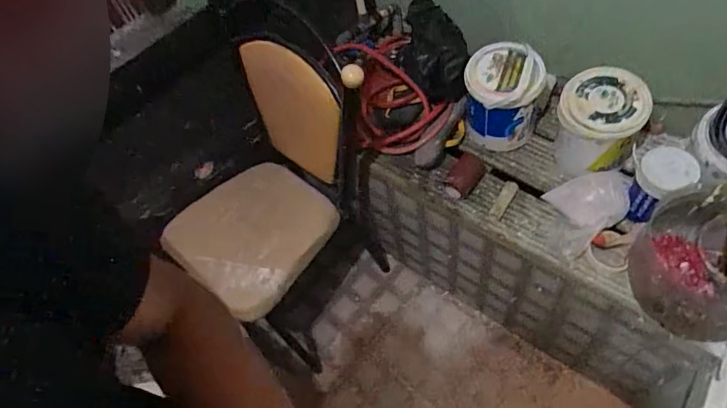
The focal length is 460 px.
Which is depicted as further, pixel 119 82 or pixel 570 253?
pixel 119 82

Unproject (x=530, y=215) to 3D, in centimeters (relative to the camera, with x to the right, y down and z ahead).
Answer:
(37.7, 2.6, 99.9)

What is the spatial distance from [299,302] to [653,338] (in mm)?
1003

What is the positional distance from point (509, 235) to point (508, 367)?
0.563 m

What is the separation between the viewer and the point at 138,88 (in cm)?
110.1

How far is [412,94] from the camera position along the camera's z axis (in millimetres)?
1160

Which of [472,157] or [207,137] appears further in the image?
[207,137]

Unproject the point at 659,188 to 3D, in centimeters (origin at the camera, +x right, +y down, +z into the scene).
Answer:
(56.6, -3.0, 82.6)

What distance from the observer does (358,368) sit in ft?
4.607

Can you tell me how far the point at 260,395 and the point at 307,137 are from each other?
0.817 m

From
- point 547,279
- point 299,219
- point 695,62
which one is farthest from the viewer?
point 695,62

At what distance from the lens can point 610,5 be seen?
3.599 ft

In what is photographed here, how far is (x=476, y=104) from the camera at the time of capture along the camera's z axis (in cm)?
100.1

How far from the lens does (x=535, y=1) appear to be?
108.9 centimetres

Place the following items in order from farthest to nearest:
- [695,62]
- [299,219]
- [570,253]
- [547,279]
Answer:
[695,62], [299,219], [547,279], [570,253]

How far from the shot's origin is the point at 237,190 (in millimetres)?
1192

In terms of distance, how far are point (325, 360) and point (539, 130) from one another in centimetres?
90.8

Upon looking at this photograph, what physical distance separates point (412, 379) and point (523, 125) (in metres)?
0.807

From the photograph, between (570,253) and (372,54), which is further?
(372,54)

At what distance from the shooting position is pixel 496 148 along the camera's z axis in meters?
1.094

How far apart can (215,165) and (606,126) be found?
930mm

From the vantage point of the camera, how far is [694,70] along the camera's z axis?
127.9cm

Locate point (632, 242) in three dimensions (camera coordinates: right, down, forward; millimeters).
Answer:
(548, 78, 890)
